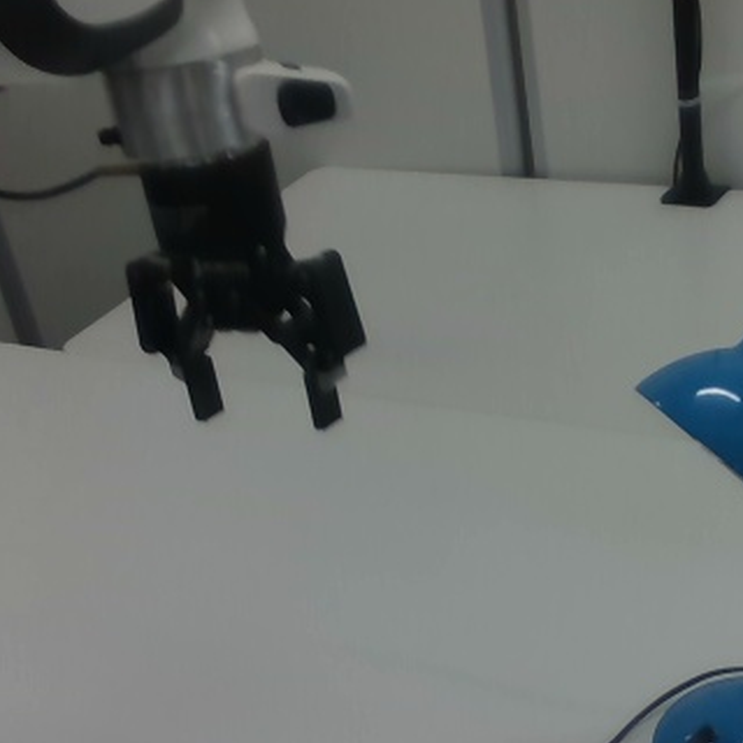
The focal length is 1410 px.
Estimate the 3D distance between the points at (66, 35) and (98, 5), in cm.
2.2
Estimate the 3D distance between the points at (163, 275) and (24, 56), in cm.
20.1
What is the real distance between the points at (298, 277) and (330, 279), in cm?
1.8
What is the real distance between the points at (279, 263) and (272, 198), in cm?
3.6
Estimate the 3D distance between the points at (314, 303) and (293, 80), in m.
0.12
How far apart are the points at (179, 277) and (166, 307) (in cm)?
3.8
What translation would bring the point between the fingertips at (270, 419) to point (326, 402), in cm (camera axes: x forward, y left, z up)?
-3.8, -3.8, 0.8
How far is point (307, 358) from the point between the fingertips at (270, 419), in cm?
6.9
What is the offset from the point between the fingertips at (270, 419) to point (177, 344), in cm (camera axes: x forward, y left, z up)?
-0.8, 5.5, 4.5
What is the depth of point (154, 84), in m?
0.73
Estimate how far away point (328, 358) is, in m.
0.80
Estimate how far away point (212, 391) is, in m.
0.88
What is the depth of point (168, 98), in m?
0.74
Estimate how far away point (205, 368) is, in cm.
87.2
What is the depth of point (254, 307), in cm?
80.3
